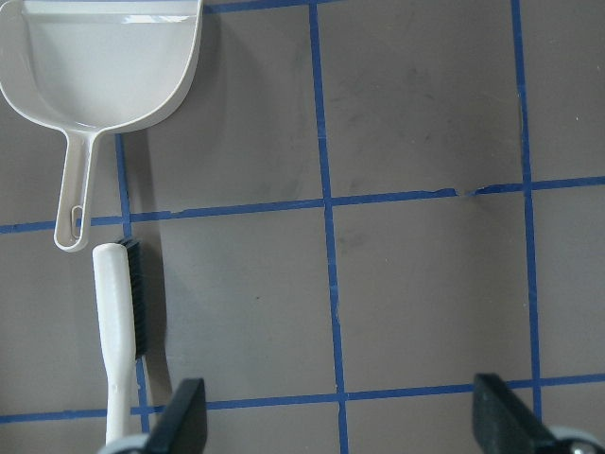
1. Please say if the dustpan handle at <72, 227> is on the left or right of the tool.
left
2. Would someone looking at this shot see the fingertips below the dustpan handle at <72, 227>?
yes
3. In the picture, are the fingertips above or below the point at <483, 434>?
above
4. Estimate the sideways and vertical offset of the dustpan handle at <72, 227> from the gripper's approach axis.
26.2 cm to the left, 2.9 cm up
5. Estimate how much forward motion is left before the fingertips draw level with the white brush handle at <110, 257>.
31.8 cm
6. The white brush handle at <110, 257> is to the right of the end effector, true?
no
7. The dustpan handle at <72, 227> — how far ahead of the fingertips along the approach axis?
31.4 cm
